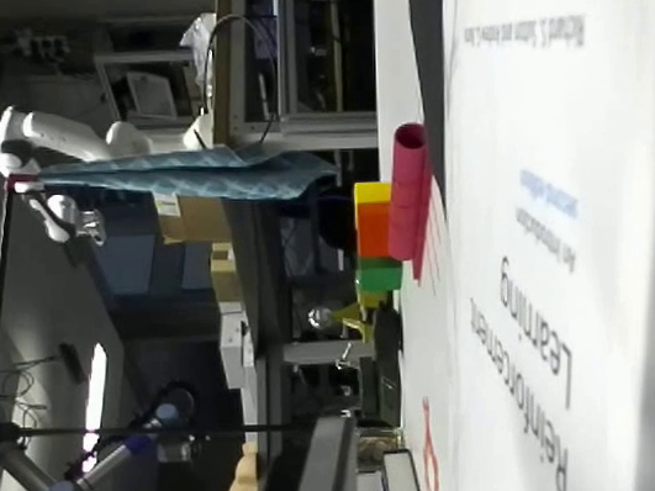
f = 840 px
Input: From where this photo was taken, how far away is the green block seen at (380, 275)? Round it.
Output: 99cm
